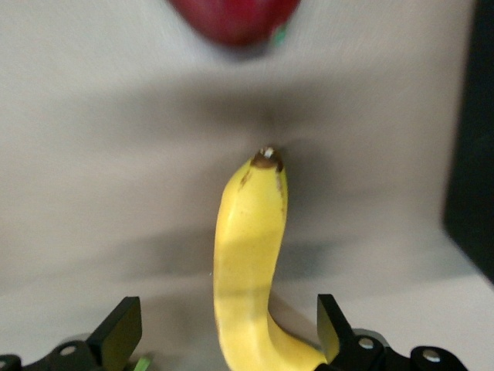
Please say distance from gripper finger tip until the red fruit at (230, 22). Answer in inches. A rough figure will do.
5 in.
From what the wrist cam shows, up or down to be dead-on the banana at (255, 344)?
Down.
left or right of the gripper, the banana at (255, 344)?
Right.
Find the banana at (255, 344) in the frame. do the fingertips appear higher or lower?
Higher.
